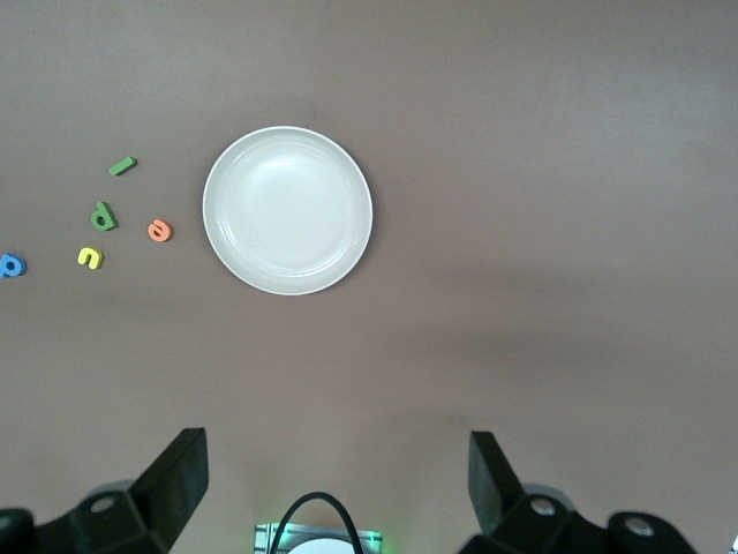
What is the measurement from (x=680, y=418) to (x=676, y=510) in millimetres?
164

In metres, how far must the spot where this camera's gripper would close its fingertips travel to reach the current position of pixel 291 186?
0.421

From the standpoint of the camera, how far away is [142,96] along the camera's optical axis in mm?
509

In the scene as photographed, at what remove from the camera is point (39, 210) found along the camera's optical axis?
1.772 feet

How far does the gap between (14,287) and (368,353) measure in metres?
0.463

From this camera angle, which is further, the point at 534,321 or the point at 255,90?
the point at 534,321

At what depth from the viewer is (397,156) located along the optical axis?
1.758 feet

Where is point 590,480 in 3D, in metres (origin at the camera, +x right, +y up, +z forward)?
(0.331, -0.305, 0.669)

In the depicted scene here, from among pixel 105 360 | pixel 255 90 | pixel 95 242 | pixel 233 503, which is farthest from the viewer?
pixel 233 503

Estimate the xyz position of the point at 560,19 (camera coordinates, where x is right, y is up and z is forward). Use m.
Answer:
(0.214, 0.294, 0.501)

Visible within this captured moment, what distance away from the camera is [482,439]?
0.137 m

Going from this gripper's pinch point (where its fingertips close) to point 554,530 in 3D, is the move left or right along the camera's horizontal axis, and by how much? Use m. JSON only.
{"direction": "right", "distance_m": 0.050}

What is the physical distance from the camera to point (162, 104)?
0.512m

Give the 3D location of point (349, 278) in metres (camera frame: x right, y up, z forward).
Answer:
(-0.028, 0.000, 0.574)

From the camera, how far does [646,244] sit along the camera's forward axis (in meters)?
0.574

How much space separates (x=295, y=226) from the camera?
21.73 inches

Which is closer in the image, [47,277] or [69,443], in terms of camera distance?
[47,277]

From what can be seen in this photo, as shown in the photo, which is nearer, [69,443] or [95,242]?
[95,242]

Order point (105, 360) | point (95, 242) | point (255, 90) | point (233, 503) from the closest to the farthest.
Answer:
1. point (255, 90)
2. point (95, 242)
3. point (105, 360)
4. point (233, 503)

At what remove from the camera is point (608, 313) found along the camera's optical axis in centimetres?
59.7

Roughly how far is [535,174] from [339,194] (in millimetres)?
242

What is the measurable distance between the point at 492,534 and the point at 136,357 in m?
0.611

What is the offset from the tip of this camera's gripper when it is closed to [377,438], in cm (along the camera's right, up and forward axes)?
(1.9, -16.8, 47.5)

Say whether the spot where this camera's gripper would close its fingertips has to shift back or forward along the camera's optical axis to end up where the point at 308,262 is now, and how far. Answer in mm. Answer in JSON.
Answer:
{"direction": "forward", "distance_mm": 400}

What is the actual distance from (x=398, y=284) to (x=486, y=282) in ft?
0.375

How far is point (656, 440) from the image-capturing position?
65.2cm

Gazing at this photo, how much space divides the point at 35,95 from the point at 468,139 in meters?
0.503
